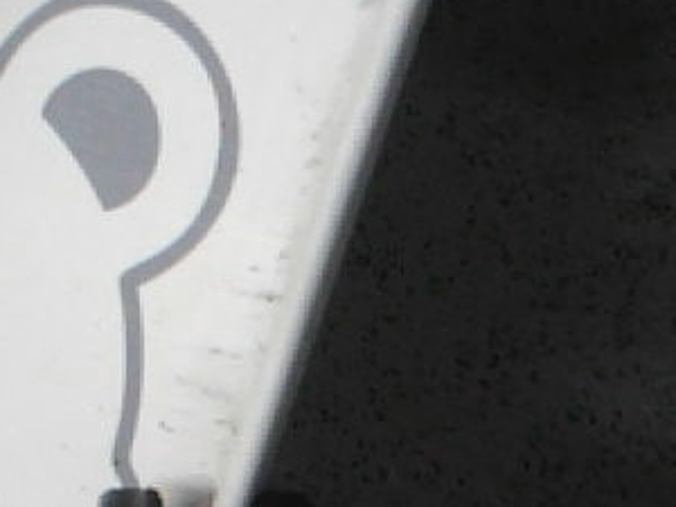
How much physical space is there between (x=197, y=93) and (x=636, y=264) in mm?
132

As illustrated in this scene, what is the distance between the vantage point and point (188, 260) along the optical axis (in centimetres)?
13.5

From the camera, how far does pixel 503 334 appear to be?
241 millimetres

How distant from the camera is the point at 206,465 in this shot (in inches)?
5.30

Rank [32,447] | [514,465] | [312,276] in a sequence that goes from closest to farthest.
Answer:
[312,276], [32,447], [514,465]

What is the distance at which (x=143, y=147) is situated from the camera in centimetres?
13.5

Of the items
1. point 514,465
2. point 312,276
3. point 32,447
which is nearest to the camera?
point 312,276

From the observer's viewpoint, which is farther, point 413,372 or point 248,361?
point 413,372

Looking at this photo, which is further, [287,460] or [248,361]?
[287,460]

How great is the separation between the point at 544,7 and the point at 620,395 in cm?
8.7

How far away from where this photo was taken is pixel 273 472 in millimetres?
247

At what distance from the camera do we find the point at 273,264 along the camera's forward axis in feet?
0.436

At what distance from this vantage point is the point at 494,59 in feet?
0.838

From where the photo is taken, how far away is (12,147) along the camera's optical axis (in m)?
0.140

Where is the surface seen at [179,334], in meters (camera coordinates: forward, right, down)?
(0.135, -0.019, 0.010)

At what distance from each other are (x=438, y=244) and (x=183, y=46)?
0.125m

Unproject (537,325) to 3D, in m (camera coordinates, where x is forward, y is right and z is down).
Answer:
(0.239, 0.042, 0.015)

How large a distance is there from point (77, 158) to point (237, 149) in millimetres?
21

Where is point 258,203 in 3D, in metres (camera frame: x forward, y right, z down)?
(0.132, -0.009, -0.006)

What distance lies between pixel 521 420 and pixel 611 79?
7.5 cm

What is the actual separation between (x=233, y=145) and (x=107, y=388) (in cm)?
3.5

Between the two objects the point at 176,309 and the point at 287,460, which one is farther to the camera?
the point at 287,460

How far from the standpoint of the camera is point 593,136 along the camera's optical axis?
246mm
